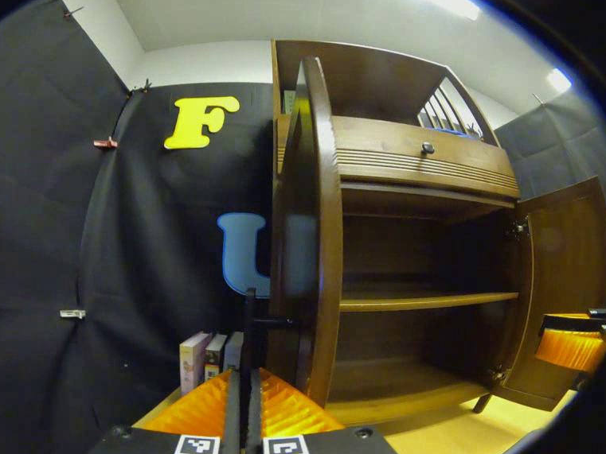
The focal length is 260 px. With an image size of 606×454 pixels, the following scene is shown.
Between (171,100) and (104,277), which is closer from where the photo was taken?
(104,277)

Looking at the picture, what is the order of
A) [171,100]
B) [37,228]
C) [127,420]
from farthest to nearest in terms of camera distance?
[171,100]
[127,420]
[37,228]

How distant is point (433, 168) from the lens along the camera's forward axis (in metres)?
0.45

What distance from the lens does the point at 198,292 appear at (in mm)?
773

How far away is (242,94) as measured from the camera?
979 millimetres

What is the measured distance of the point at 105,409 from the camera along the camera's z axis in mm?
499

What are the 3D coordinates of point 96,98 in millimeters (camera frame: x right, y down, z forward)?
(-743, -615, 627)

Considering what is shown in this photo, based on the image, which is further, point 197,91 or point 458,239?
point 197,91

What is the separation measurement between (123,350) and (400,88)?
1.48 m

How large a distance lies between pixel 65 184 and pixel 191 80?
2.814 feet

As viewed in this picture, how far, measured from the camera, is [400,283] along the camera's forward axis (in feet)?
2.47

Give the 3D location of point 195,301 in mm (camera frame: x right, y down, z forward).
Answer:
(-354, 286, 764)

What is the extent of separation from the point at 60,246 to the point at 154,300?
38.9cm

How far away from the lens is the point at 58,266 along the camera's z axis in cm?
48.5

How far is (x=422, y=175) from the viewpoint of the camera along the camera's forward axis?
442 millimetres

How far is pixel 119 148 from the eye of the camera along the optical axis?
78.8 cm

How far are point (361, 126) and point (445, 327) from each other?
0.74 metres
